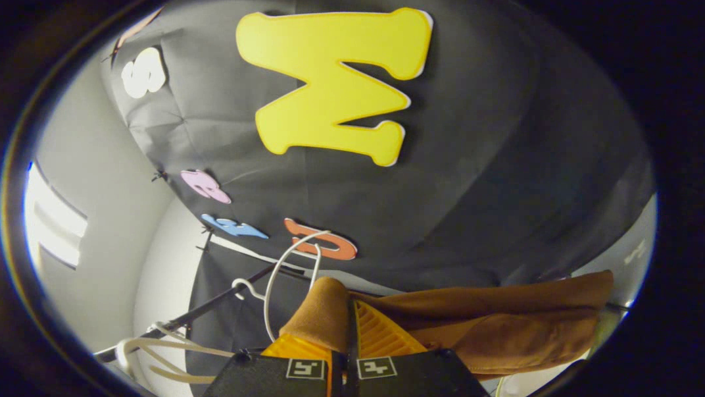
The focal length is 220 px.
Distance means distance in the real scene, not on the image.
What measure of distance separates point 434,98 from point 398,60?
77 mm

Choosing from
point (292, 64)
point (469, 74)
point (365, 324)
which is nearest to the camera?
point (365, 324)

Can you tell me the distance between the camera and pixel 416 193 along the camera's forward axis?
43.5 cm

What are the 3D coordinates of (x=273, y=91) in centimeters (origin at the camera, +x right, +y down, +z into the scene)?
(-12.9, -20.9, 29.9)

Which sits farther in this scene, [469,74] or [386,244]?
[386,244]

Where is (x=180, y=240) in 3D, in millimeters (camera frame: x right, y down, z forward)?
(-1707, 435, 1552)

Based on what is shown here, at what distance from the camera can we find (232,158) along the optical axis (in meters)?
0.495

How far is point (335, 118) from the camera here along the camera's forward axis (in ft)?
1.048

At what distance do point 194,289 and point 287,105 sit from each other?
1478 millimetres

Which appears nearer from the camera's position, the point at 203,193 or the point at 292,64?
the point at 292,64

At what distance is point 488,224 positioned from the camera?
1.552 feet

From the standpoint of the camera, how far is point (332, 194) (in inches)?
20.03

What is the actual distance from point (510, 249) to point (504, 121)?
1.851 ft

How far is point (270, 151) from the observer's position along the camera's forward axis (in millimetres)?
427

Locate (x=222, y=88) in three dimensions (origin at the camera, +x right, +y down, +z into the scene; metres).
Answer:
(-0.250, -0.256, 0.307)

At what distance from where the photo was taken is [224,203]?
745mm

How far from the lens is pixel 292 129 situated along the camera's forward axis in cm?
36.0

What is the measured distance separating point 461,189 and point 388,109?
233mm

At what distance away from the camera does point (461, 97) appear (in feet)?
0.772

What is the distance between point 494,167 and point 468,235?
0.929 feet

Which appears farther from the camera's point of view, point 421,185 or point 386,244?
point 386,244

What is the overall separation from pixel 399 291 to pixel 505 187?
0.866 m

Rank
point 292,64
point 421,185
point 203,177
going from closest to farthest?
point 292,64 → point 421,185 → point 203,177
